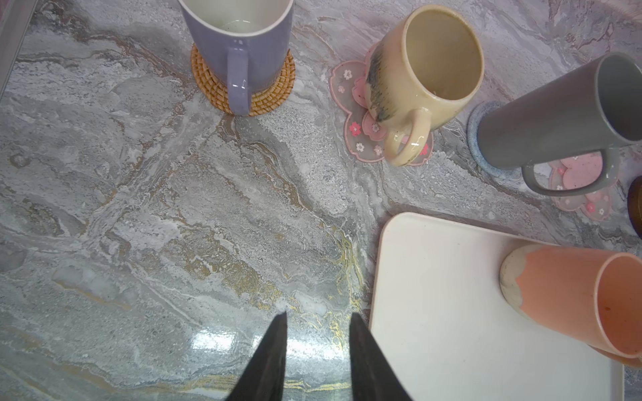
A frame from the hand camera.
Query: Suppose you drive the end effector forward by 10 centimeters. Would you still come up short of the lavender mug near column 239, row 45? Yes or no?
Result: yes
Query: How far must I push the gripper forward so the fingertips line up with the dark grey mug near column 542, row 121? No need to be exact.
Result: The approach depth from the fingertips to the dark grey mug near column 542, row 121 is about 18 centimeters.
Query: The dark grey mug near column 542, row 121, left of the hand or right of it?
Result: Horizontally, the dark grey mug near column 542, row 121 is offset from the gripper to the right.
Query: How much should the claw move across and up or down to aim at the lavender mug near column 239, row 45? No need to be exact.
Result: In the wrist camera view, aligning the jaws with the lavender mug near column 239, row 45 takes a move of 6 centimeters left and 11 centimeters up.
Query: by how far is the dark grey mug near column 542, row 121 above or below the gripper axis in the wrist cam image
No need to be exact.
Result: According to the wrist camera, the dark grey mug near column 542, row 121 sits relative to the claw's center line at 5 centimeters up.
